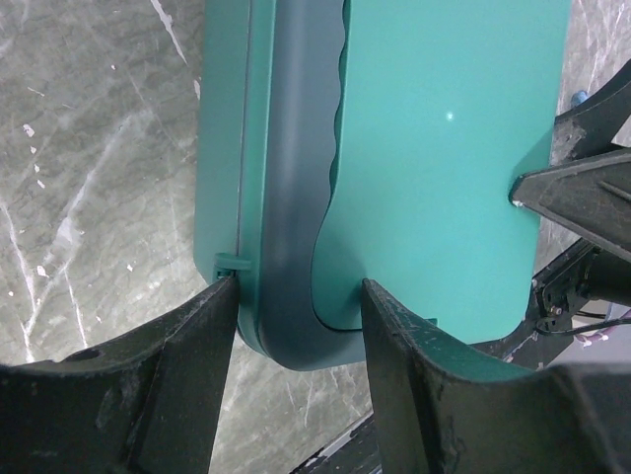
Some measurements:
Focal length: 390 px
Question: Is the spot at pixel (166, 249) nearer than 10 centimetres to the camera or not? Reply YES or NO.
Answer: NO

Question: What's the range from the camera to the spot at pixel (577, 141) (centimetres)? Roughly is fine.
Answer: 23 centimetres

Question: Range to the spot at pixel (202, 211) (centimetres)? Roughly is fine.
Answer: 19 centimetres

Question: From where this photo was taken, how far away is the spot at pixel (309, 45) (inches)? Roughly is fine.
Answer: 5 inches

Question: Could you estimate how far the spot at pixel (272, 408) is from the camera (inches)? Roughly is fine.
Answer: 13 inches

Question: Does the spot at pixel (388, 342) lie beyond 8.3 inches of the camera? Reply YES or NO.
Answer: NO

